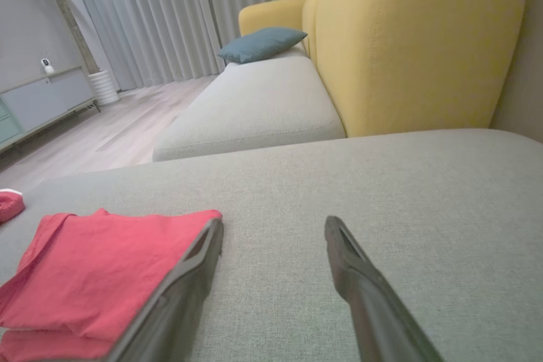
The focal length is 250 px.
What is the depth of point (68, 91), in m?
2.43
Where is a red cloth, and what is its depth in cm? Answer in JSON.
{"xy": [99, 258], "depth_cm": 25.4}
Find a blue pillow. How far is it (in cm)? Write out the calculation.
Location: (257, 46)
Edge pixels: (224, 59), (298, 30)
Size in the image = √((298 − 224)² + (59 − 30)²) = 79 px
Physical size ≈ 51.3 cm
Depth = focal length × physical size / size in the image = 250 × 51.3 / 79 = 162.3 cm
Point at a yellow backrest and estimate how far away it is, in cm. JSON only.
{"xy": [411, 58], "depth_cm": 48.7}
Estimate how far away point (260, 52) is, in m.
1.54
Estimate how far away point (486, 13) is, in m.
0.43
